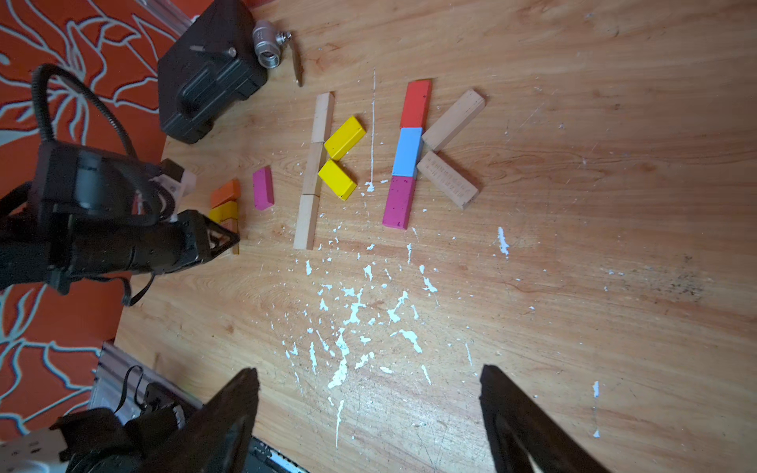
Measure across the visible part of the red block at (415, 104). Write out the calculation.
Physical size ~ 6.1 cm
Edges: (411, 127), (421, 80)
Size in the image = sqrt((421 - 411)**2 + (127 - 80)**2) = 48 px
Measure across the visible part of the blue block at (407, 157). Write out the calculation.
Physical size ~ 6.1 cm
Edges: (404, 176), (413, 127)
Size in the image = sqrt((413 - 404)**2 + (176 - 127)**2) = 50 px
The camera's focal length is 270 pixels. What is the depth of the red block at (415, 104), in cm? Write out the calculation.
Depth = focal length * physical size / size in the image = 270 * 6.1 / 48 = 34.3 cm
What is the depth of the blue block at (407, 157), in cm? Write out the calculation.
Depth = focal length * physical size / size in the image = 270 * 6.1 / 50 = 32.9 cm
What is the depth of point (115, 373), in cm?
54.5
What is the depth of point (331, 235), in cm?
38.1
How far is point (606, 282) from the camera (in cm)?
24.2
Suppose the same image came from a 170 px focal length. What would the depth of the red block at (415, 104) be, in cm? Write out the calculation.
Depth = focal length * physical size / size in the image = 170 * 6.1 / 48 = 21.6 cm
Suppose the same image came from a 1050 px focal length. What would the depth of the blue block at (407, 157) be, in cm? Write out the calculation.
Depth = focal length * physical size / size in the image = 1050 * 6.1 / 50 = 128.1 cm
